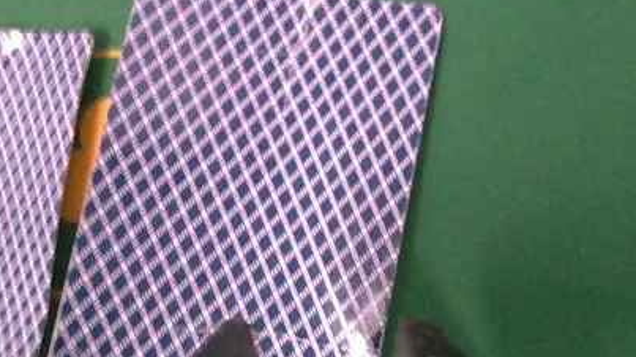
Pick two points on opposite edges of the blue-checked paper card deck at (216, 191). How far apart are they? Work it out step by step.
True size ~ 6.6 cm
Edges: (94, 167), (403, 228)
Size in the image = sqrt((403 - 94)**2 + (228 - 167)**2) = 315 px
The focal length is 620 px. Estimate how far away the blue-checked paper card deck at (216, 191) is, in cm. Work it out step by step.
Depth = focal length * true size / size in the image = 620 * 6.6 / 315 = 13.0 cm
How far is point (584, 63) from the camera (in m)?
0.112
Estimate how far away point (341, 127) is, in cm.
11.9
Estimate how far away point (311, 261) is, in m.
0.117
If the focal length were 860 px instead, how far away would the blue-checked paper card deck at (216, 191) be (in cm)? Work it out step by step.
Depth = focal length * true size / size in the image = 860 * 6.6 / 315 = 18.0 cm
